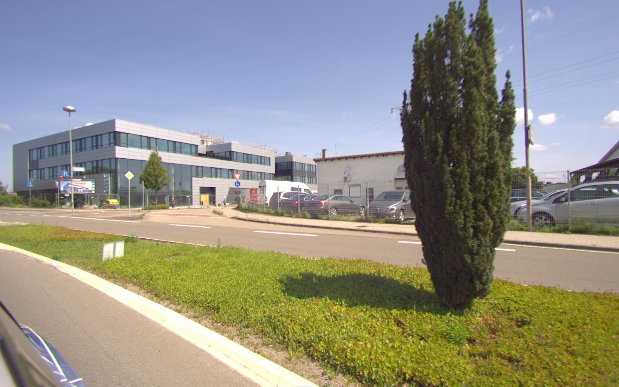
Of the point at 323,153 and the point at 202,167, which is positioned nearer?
the point at 323,153

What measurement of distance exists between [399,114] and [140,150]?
204 feet

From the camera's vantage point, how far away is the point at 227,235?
12503mm

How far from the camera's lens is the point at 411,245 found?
30.1ft

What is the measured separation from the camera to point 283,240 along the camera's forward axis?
35.2 feet

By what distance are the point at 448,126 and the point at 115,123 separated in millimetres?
61302

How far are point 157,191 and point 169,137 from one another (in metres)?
26.8

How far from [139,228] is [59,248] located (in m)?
6.49

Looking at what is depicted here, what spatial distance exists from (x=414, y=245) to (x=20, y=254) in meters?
10.8

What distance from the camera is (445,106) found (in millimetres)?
3334

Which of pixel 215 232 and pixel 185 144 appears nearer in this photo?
pixel 215 232

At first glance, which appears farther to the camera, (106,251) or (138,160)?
(138,160)

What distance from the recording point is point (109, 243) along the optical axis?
10540 mm

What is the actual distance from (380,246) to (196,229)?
30.1ft

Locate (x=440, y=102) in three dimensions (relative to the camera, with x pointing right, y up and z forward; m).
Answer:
(1.48, 0.95, 3.49)

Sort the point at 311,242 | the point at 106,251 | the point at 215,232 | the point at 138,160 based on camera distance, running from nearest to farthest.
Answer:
the point at 106,251 < the point at 311,242 < the point at 215,232 < the point at 138,160

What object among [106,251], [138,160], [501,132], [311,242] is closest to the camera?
[501,132]

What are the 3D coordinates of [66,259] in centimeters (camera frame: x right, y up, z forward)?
(-576, -158, 778)

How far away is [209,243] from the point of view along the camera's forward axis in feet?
34.1

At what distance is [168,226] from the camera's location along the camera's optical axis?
1656 cm

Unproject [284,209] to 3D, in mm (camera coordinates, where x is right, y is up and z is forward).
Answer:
(-1289, -1063, 20481)

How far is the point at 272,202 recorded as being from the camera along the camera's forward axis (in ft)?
72.4

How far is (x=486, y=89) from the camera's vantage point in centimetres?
312
